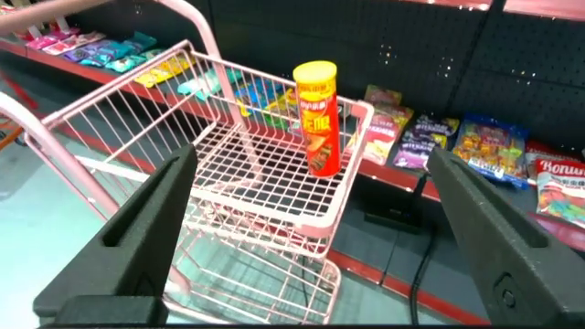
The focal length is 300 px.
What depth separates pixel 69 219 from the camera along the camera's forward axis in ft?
4.436

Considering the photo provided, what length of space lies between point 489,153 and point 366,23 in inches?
18.99

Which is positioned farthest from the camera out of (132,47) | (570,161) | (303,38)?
(132,47)

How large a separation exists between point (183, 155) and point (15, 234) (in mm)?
1690

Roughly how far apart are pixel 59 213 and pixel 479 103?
1751 mm

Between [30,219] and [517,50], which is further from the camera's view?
[30,219]

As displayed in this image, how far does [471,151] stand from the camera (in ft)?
2.424

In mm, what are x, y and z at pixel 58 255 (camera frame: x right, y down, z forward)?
(-984, 347, 1230)

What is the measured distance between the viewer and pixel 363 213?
3.633ft

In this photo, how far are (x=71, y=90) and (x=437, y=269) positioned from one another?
2.370 metres

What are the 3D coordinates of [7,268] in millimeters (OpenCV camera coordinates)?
(-1151, 384, 1191)

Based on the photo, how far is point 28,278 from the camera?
1165 mm

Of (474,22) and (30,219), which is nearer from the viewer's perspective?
(474,22)

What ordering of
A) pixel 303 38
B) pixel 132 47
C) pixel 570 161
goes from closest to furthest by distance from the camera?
pixel 570 161, pixel 303 38, pixel 132 47

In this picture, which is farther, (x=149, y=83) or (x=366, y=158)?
(x=149, y=83)

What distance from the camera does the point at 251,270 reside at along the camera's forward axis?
1.080m

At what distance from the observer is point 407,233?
105.9cm

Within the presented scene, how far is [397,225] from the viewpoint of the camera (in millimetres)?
1063

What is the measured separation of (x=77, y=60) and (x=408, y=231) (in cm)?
151.1

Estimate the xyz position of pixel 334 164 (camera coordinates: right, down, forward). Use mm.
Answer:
(79, -14, 569)

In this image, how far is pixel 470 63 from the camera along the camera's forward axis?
782mm

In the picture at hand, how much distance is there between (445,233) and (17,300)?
63.11 inches

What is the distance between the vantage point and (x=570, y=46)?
67.0 centimetres
